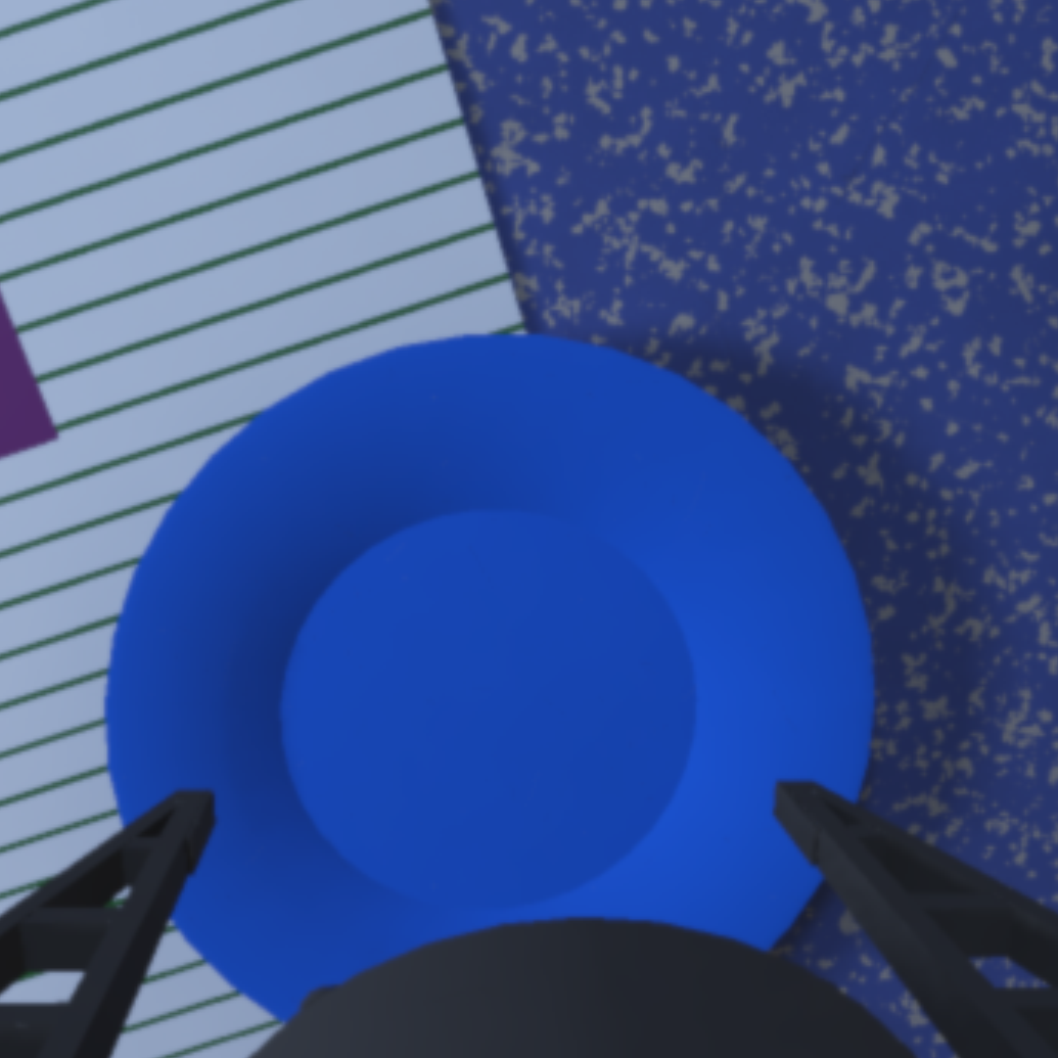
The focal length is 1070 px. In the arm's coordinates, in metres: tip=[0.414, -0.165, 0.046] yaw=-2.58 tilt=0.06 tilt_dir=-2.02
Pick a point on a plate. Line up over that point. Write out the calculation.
Plate: at (486, 660)
Spot straight below the gripper: (449, 660)
Gap right in the picture ~ 0.008 m
Gap up in the picture ~ 0.000 m
Picture right, in the arm's axes = (cos(yaw), sin(yaw)) = (cos(-2.58), sin(-2.58)) = (-0.846, -0.533)
Picture up, in the arm's axes = (-sin(yaw), cos(yaw)) = (0.533, -0.846)
Move = gap right * picture right + gap up * picture up = 0.008 * (-0.846, -0.533) + 0.000 * (0.533, -0.846) = (-0.007, -0.004) m
Target = tip + move = (0.414, -0.165) + (-0.007, -0.004) = (0.407, -0.169) m
Distance to move = sqrt((-0.007)**2 + (-0.004)**2) = 0.008 m
Already lined up (within 0.02 m)? 0.008 < 0.02, so yes
